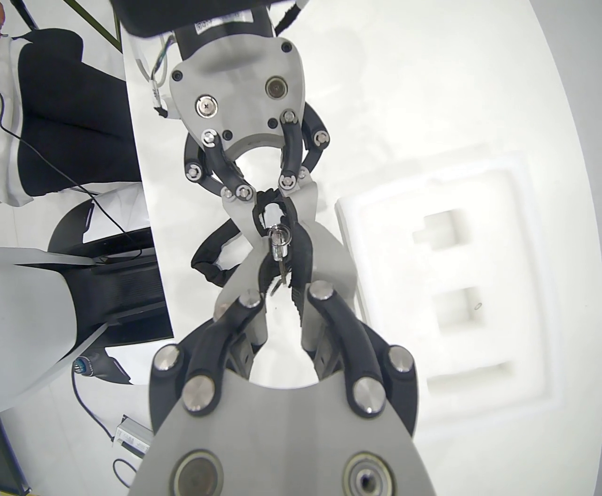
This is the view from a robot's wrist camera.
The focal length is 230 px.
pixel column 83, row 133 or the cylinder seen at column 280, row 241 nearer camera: The cylinder seen at column 280, row 241
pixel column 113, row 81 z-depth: 514 millimeters
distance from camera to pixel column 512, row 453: 259 millimeters
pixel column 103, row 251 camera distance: 659 millimeters
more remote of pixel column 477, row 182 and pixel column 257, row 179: Pixel column 257, row 179
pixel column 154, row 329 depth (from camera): 627 millimeters
